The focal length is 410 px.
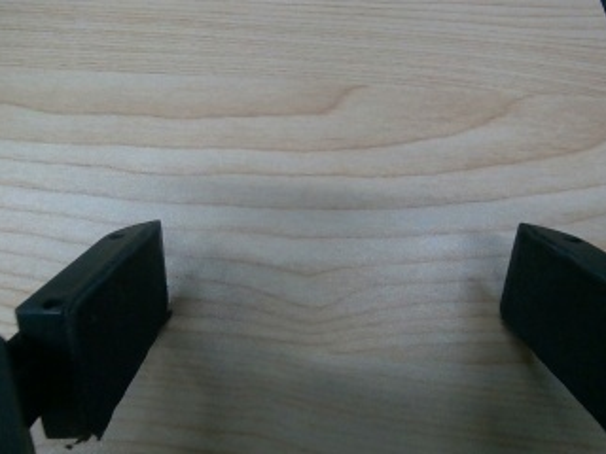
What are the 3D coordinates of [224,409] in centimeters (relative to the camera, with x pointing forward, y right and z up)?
(9.1, -1.8, -4.1)

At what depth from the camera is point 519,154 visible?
4.90 inches

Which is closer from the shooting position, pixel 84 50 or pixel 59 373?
pixel 59 373

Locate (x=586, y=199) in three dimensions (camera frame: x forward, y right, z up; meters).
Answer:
(0.118, 0.080, 0.008)

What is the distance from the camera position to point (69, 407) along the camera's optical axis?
0.200 ft

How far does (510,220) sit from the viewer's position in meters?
0.114

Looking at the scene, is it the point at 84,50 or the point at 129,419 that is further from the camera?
the point at 84,50

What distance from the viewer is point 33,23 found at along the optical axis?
148 millimetres

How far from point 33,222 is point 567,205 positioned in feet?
0.487

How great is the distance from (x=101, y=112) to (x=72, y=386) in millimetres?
96

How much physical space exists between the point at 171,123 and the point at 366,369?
92mm

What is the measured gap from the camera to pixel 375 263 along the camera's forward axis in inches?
4.24

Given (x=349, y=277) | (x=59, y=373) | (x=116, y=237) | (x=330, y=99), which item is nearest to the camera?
(x=59, y=373)

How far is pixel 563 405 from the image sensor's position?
0.093 m

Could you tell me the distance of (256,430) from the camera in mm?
89

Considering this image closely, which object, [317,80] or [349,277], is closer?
[349,277]

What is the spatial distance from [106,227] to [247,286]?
4.2cm

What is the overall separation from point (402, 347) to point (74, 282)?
72 mm

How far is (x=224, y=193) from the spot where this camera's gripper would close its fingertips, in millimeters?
33

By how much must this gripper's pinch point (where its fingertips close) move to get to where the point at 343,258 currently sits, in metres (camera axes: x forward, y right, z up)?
(-0.004, 0.005, -0.002)

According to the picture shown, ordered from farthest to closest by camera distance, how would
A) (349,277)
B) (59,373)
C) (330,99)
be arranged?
(330,99) → (349,277) → (59,373)

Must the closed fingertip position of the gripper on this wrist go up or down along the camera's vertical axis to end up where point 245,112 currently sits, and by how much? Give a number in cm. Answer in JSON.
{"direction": "up", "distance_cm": 4.3}

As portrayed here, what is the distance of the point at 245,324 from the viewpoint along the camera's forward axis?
0.327 feet

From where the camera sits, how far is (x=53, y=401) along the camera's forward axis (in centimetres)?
6.1

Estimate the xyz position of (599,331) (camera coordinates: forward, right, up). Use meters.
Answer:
(0.067, 0.048, -0.017)

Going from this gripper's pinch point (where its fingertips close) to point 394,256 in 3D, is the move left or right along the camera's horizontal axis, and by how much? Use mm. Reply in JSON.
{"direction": "right", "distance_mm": 18}
